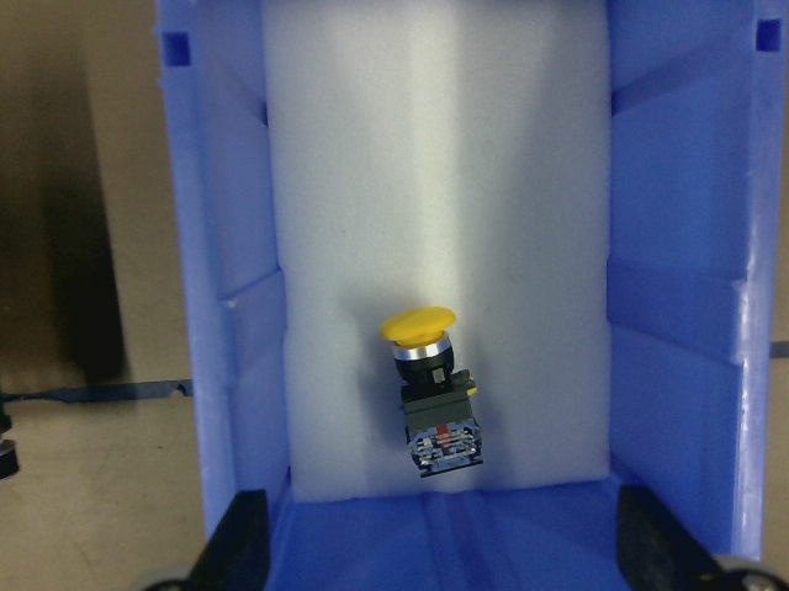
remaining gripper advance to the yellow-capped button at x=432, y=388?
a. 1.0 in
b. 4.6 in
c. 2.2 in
b
